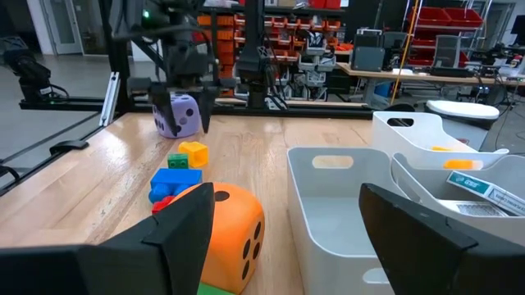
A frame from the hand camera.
Determine the axial distance between the fingertips and the orange block @ [238, 232].
The axial distance from the jaws to the orange block @ [238, 232] is 8 centimetres.
How far are the pincers' tips from the green block @ [177, 159]?
Measured at the fingertips, my distance to the green block @ [177, 159] is 34 centimetres.
How far do the arm's fingertips sit from the white bin @ [399, 142]?
From the end effector fingertips to the white bin @ [399, 142] it is 37 centimetres.
lateral delta fingertips to the orange block @ [238, 232]
Seen from the wrist camera, the orange block @ [238, 232] is offset from the fingertips by 3 centimetres left.
